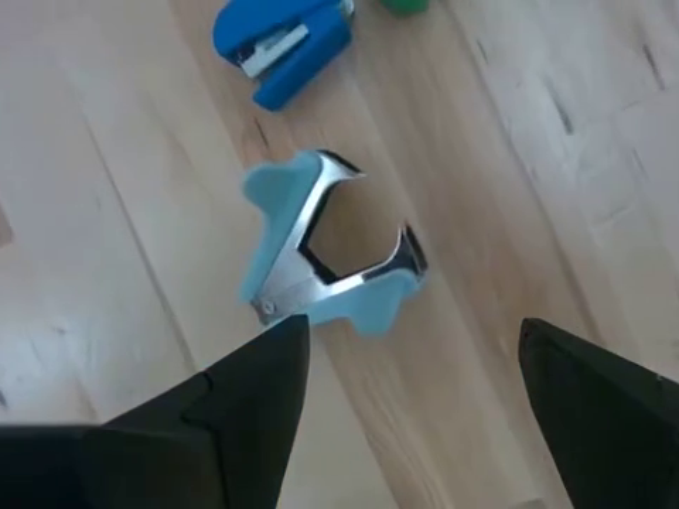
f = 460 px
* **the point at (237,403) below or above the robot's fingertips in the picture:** Below.
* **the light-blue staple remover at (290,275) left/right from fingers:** Left: 3.4 cm.
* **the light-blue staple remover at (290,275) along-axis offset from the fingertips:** 2.5 cm.
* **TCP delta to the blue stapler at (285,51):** Left: 3.5 cm / up: 6.5 cm / forward: 4.4 cm.
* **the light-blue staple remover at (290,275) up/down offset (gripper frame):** Up: 0.5 cm.
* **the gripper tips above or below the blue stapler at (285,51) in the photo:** Below.
